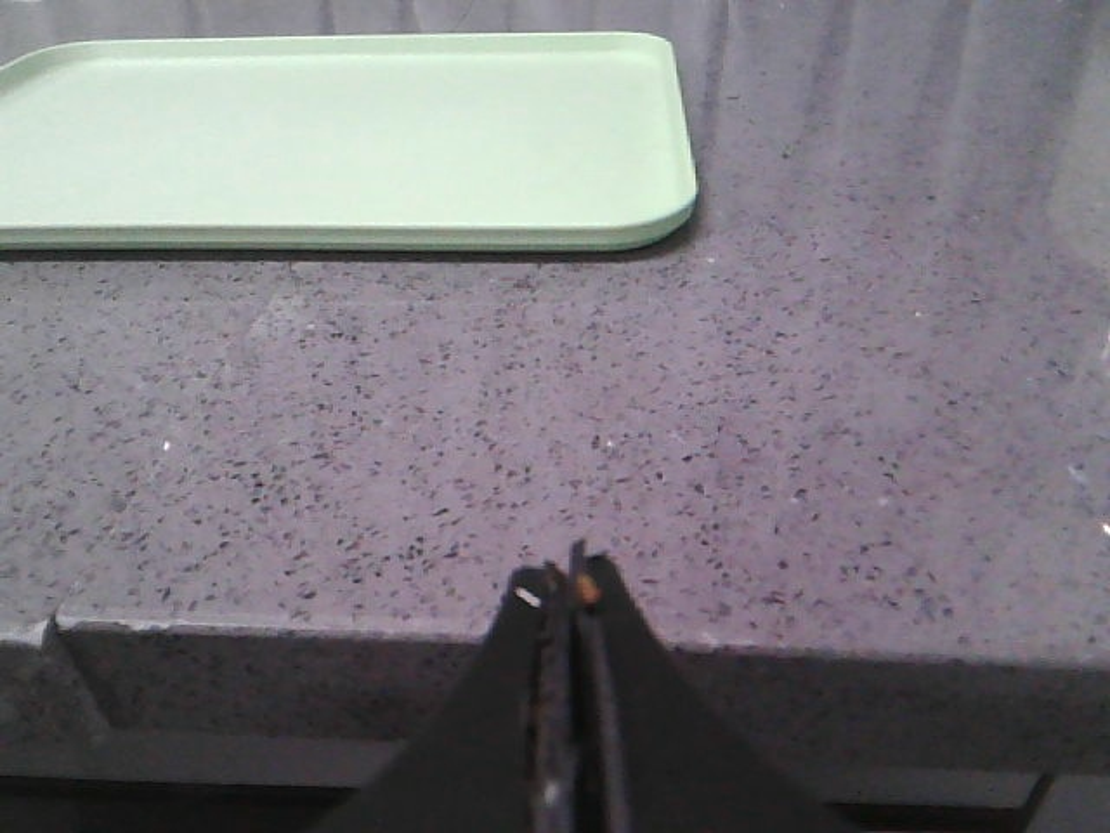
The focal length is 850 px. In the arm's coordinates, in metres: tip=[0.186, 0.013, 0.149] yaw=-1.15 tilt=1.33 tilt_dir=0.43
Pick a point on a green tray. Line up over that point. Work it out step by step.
Green tray: at (479, 143)
Spot straight below the gripper: (586, 814)
Gap right in the image ≈ -0.038 m
Gap up in the image ≈ 0.312 m
Image right, in the arm's axes = (cos(yaw), sin(yaw)) = (cos(-1.15), sin(-1.15)) = (0.408, -0.913)
Image up, in the arm's axes = (-sin(yaw), cos(yaw)) = (0.913, 0.408)
Move = gap right × image right + gap up × image up = -0.038 × (0.408, -0.913) + 0.312 × (0.913, 0.408) = (0.269, 0.162) m
Target = tip + move = (0.186, 0.013) + (0.269, 0.162) = (0.455, 0.175) m
Length of the move = √(0.269² + 0.162²) = 0.314 m
Lined up already (within 0.02 m)? 0.314 ≥ 0.02, so no
